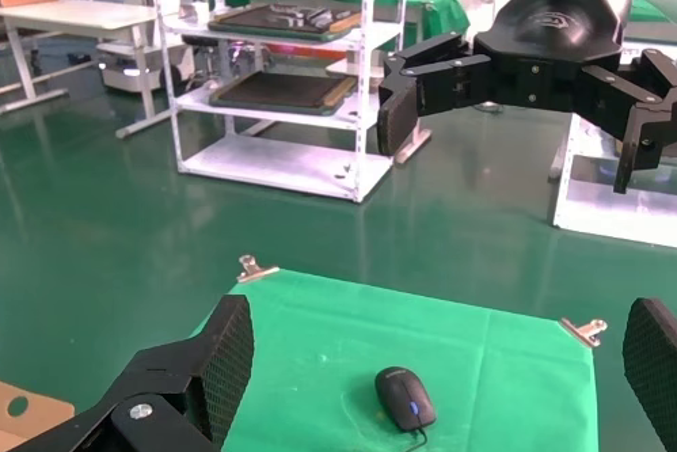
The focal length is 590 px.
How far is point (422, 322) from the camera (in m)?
0.894
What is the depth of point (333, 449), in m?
0.688
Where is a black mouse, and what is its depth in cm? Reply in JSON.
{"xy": [406, 397], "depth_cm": 71.8}
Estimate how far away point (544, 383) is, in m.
0.797
